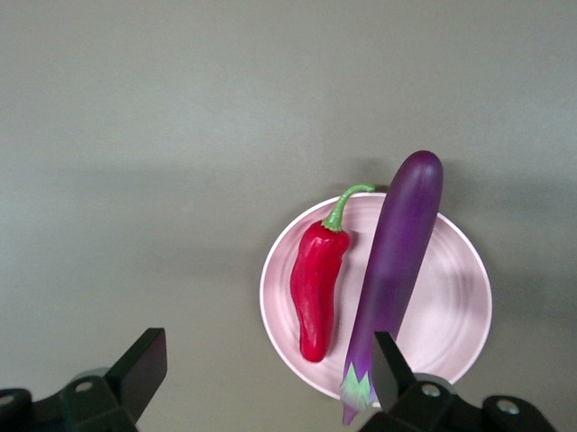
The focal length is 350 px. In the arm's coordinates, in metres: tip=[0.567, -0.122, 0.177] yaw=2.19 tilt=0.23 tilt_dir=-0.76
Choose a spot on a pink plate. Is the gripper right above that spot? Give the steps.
Pink plate: pixel (450, 297)
Going straight down, the gripper lands at: (315, 272)
Offset right in the picture ≈ 0.115 m
Offset up in the picture ≈ -0.029 m
Picture right, in the arm's axes = (cos(yaw), sin(yaw)) = (cos(2.19), sin(2.19)) = (-0.580, 0.814)
Picture up, in the arm's axes = (-sin(yaw), cos(yaw)) = (-0.814, -0.580)
Move = offset right * picture right + offset up * picture up = 0.115 * (-0.580, 0.814) + (-0.029) * (-0.814, -0.580) = (-0.043, 0.110) m
New position = tip + move = (0.567, -0.122) + (-0.043, 0.110) = (0.524, -0.012) m
Distance to move = sqrt((-0.043)^2 + 0.110^2) = 0.118 m
Lined up (within 0.02 m)? 0.118 >= 0.02, so no
